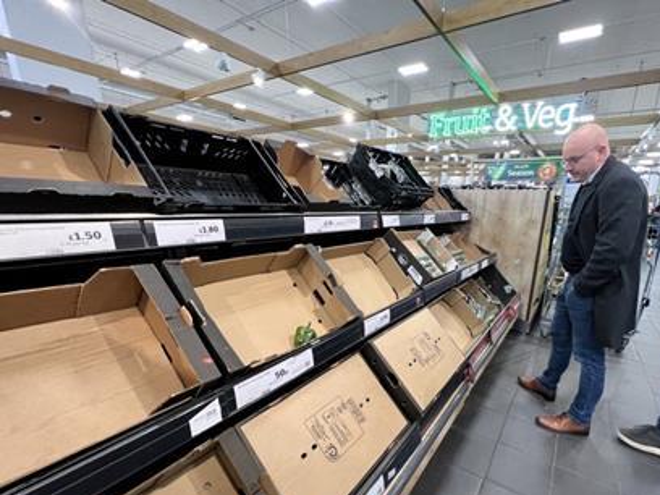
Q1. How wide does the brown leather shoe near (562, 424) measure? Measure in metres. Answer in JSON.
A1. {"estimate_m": 0.094}

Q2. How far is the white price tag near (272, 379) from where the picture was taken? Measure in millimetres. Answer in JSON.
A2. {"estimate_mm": 909}

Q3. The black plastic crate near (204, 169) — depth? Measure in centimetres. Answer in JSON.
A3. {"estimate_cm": 120.7}

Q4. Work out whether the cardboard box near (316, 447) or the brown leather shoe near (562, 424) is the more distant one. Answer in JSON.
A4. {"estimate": "brown leather shoe"}

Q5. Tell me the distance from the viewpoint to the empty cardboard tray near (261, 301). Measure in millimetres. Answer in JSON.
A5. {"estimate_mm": 1134}

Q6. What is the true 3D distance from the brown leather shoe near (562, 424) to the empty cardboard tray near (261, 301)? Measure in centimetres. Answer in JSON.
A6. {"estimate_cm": 151.9}

